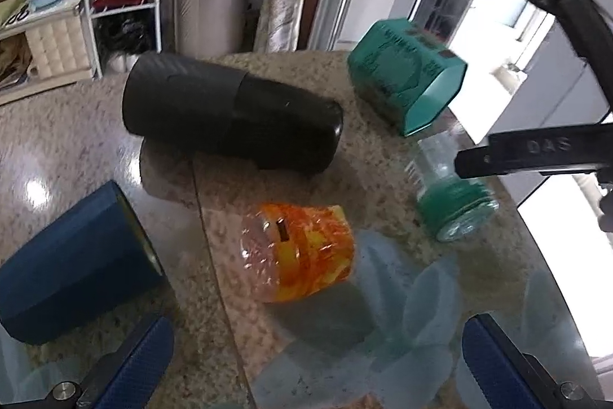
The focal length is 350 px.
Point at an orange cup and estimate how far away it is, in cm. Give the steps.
Position in the image: (300, 252)
Endpoints: (298, 205), (298, 299)
Size in pixels = 299 - 205 = 94 px
Physical size ≈ 5.6 cm
Distance = focal length * physical size / size in pixels = 350 * 5.6 / 94 = 20.9 cm
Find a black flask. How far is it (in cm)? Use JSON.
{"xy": [232, 114], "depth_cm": 23.6}
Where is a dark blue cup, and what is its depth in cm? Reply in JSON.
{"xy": [71, 263], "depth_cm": 15.4}
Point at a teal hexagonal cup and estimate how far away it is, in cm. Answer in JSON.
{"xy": [404, 74], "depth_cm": 29.8}
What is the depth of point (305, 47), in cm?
151.1
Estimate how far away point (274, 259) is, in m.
0.189
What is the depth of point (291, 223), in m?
0.197
